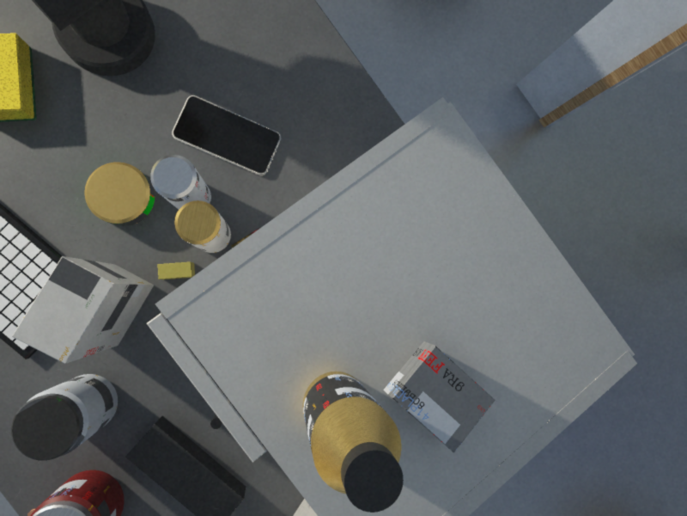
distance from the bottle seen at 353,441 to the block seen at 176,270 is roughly 0.472 m
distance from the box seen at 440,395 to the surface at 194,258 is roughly 0.443 m
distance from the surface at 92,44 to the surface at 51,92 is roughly 0.096 m
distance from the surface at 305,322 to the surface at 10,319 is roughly 0.479 m
